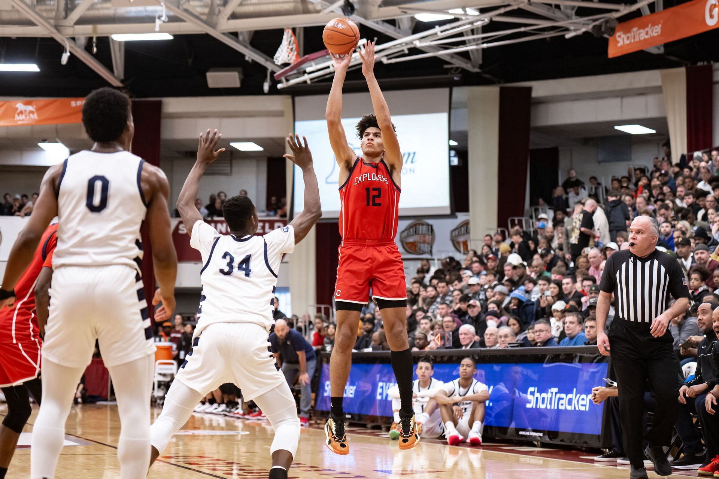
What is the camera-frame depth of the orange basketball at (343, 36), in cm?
587.5
